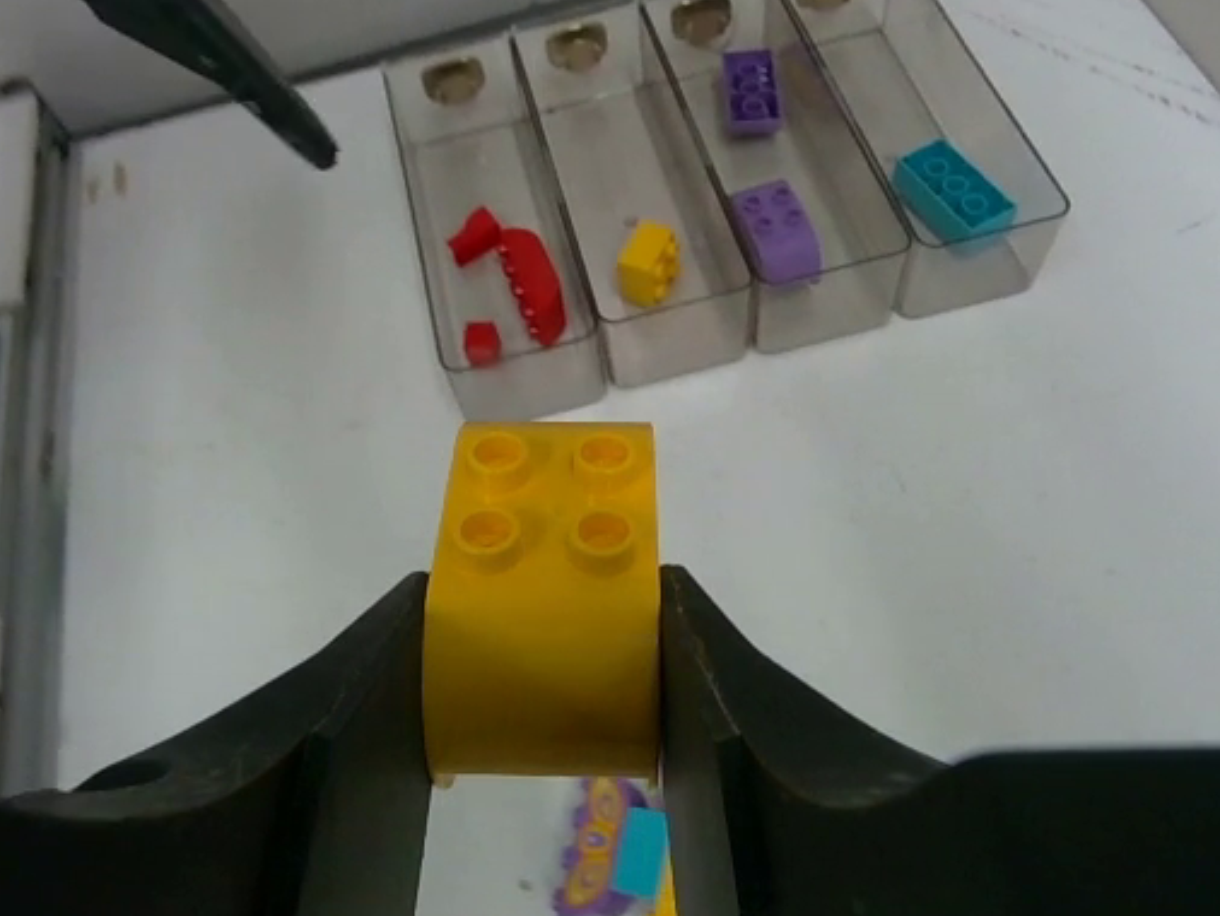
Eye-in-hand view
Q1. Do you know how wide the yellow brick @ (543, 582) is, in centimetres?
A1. 3.1

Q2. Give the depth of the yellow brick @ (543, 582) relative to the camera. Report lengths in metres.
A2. 0.129

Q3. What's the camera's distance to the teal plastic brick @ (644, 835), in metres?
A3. 0.366

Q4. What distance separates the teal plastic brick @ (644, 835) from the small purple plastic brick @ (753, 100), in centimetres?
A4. 41.6

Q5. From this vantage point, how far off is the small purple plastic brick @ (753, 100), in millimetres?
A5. 562

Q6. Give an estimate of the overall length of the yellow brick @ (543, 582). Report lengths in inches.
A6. 2.1

